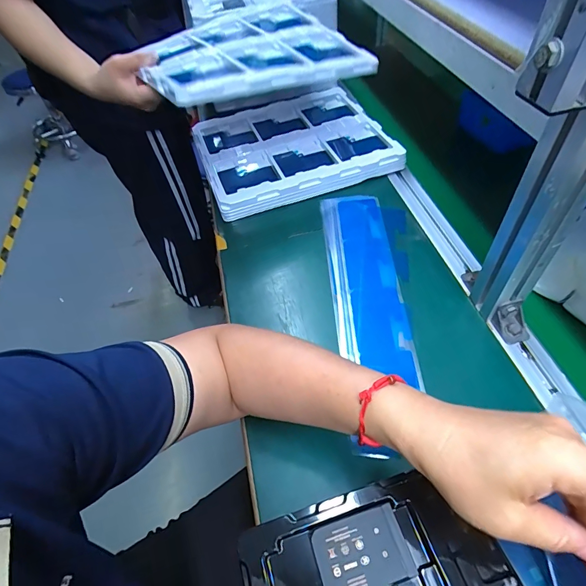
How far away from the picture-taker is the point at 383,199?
0.593 metres

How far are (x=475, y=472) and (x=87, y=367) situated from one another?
0.251 meters

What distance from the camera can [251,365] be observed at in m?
0.324

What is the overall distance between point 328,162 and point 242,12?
0.301 metres

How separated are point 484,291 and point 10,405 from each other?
441mm

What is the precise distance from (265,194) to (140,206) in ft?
1.872

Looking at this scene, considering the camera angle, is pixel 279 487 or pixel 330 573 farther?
pixel 279 487

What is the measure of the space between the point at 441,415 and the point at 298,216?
426mm

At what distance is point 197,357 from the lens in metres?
0.338

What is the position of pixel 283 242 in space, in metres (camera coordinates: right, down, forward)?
(-0.015, -0.078, 0.574)

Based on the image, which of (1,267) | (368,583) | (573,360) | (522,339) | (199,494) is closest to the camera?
(368,583)

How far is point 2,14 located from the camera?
0.595 meters

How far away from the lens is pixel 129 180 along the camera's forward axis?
944 mm

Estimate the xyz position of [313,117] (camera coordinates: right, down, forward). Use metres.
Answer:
(0.040, -0.345, 0.732)

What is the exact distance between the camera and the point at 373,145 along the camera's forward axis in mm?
642

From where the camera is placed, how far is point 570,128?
0.898 ft

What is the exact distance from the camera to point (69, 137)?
212.9 cm

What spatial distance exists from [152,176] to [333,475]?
2.648 feet

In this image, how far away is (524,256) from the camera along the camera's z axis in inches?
14.09

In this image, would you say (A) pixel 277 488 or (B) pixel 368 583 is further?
(A) pixel 277 488

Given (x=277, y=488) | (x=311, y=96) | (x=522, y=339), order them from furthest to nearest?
(x=311, y=96) > (x=522, y=339) > (x=277, y=488)

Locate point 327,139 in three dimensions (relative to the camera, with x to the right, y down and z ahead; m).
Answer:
(0.061, -0.269, 0.655)
